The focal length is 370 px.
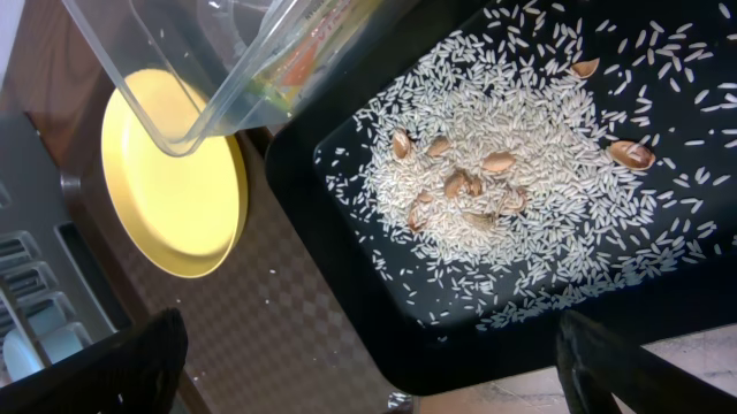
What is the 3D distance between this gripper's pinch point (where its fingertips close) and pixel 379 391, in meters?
0.230

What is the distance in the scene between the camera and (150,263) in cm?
40.7

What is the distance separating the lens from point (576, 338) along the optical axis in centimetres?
8.5

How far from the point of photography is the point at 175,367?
0.303ft

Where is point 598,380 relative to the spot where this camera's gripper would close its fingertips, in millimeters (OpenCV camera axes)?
(50, 2, -16)

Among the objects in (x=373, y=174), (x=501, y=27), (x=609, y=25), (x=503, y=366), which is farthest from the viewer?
(x=373, y=174)

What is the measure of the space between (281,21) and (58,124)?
43.0 centimetres

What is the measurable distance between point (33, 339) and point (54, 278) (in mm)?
65

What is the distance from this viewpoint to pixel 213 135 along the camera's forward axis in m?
0.188

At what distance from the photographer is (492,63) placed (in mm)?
199

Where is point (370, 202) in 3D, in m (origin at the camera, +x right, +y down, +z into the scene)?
(0.004, -0.002, 0.257)

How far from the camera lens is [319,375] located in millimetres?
323

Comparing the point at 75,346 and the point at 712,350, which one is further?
the point at 75,346

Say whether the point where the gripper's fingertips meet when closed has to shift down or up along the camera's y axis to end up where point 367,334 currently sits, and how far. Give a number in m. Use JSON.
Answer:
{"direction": "down", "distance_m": 0.051}

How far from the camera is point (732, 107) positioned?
15.9 cm

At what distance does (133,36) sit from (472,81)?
7.50 inches

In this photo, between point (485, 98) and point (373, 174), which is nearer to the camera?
point (485, 98)

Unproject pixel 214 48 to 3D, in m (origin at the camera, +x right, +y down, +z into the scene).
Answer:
(-0.109, -0.114, 0.270)

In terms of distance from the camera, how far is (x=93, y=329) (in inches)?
16.04

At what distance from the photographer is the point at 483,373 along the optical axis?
221mm

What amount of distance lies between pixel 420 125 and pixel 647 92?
112 mm

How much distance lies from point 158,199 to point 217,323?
137 mm

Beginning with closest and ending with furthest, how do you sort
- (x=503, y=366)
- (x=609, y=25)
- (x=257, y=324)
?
1. (x=609, y=25)
2. (x=503, y=366)
3. (x=257, y=324)

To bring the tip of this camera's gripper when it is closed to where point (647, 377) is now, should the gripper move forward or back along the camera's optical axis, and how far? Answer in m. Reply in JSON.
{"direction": "back", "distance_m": 0.030}

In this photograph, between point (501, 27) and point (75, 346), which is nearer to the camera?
point (501, 27)

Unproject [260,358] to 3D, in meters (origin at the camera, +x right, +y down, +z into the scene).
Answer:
(-0.100, 0.146, 0.356)

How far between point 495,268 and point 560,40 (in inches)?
5.04
